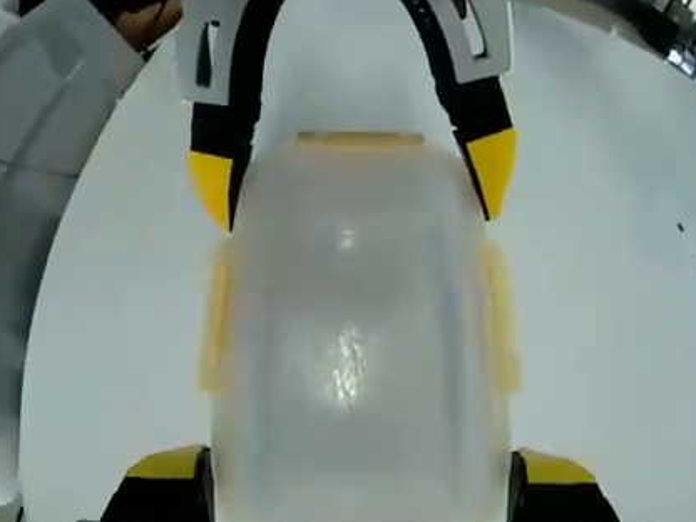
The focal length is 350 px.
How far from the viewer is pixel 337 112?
0.907 ft

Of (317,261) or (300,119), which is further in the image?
(300,119)

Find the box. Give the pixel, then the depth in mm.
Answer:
[348, 343], 149 mm

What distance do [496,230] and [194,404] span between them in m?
0.22

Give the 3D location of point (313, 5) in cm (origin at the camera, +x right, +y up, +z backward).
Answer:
(-4.8, 35.3, -39.3)

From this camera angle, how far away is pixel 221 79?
120 mm

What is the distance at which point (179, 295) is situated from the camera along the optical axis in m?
0.20

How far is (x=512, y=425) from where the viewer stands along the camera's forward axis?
0.17 m

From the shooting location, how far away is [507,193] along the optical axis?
241 mm

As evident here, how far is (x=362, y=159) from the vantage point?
178mm

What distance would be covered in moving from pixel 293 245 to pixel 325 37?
305 mm

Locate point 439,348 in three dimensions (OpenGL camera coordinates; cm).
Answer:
(4.0, -3.8, -14.7)

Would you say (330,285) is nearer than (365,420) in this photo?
No

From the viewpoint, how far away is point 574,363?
0.18 metres

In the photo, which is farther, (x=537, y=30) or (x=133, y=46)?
(x=133, y=46)

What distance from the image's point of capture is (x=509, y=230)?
0.23m

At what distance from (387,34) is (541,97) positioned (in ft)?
0.60

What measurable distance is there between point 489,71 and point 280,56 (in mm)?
289
